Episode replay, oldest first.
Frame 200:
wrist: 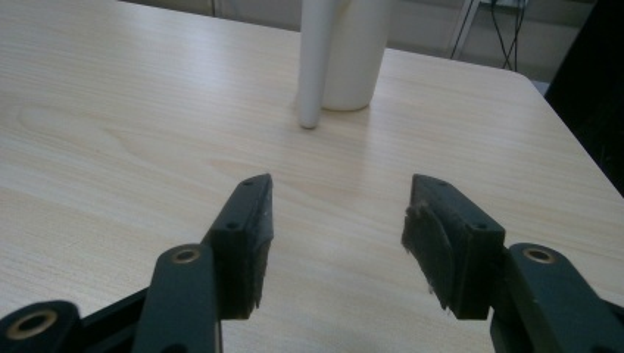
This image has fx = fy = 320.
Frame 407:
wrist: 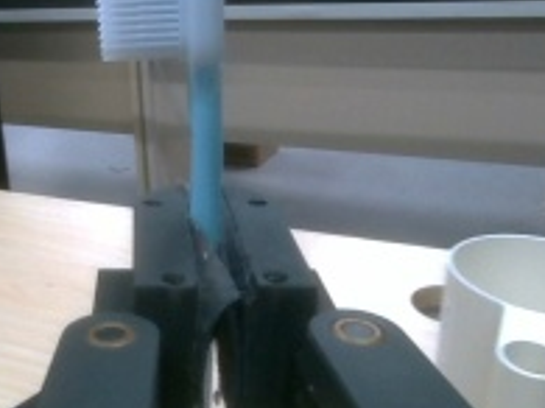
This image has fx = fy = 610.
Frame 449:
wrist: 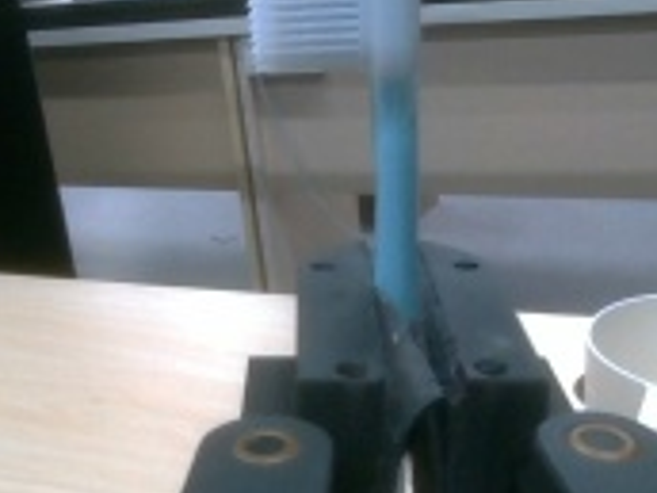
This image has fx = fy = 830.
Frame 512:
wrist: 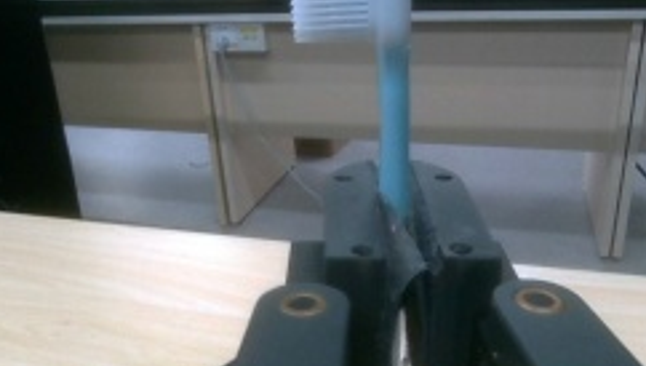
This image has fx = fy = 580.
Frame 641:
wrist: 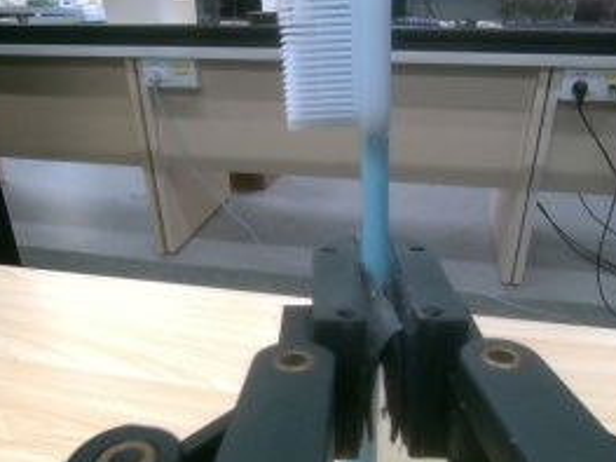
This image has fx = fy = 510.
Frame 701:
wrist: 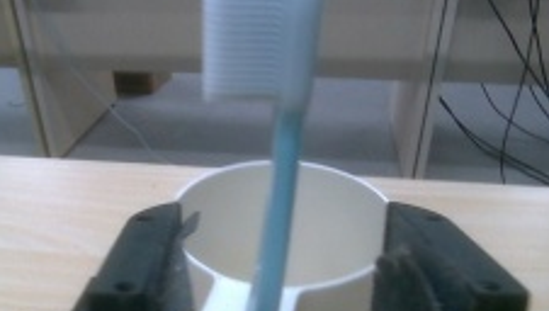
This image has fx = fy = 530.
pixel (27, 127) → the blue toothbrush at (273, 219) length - 2131 millimetres
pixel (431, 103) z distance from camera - 1540 millimetres
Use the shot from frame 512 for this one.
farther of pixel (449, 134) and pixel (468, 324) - pixel (449, 134)
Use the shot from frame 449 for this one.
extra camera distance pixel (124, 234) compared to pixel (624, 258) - 543 millimetres
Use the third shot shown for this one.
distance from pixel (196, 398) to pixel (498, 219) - 2081 millimetres
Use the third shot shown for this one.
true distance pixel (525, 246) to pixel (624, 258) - 259 millimetres
